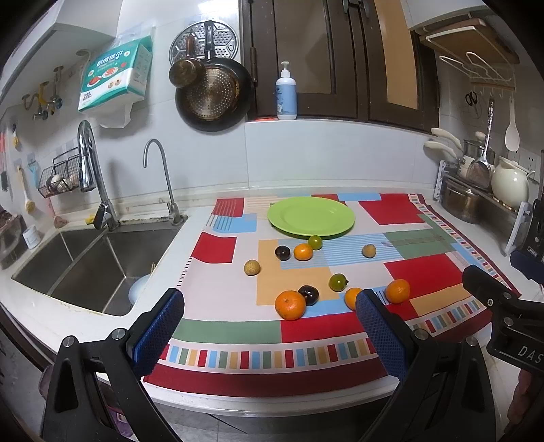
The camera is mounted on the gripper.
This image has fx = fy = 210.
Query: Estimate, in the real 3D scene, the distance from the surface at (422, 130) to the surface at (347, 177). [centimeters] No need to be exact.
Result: Approximately 41 centimetres.
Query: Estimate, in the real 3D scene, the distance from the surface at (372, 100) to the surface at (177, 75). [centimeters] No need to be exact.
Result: Approximately 60 centimetres.
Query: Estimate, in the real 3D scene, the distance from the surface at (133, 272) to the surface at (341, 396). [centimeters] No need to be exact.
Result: Approximately 74 centimetres.
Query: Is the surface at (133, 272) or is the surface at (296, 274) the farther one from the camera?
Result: the surface at (133, 272)
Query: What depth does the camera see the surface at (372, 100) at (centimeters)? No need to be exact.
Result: The surface at (372, 100) sits about 54 centimetres away.
